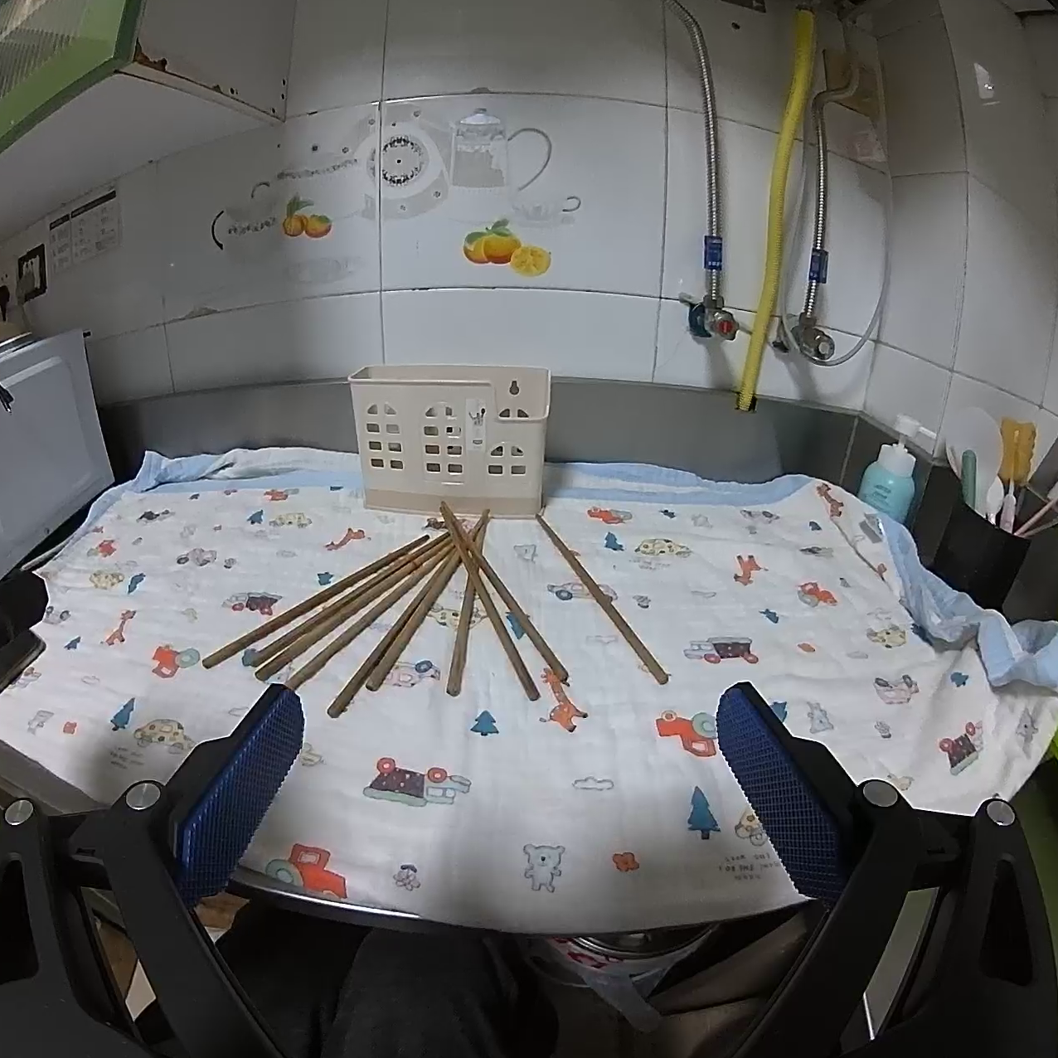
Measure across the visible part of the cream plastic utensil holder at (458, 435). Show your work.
Physical span ≈ 18.9 cm
Opposite edges: (357, 438), (544, 443)
Span in pixels = sqrt((544 - 357)^2 + (443 - 438)^2) = 187 px
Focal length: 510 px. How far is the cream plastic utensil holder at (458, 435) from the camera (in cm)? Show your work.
Distance from the camera = focal length * physical span / span in pixels = 510 * 18.9 / 187 = 51.5 cm
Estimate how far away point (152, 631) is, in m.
0.353
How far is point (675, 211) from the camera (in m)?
0.479
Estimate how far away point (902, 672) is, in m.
0.316
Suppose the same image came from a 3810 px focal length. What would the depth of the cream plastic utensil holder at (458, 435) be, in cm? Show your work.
Distance from the camera = focal length * physical span / span in pixels = 3810 * 18.9 / 187 = 385.1 cm
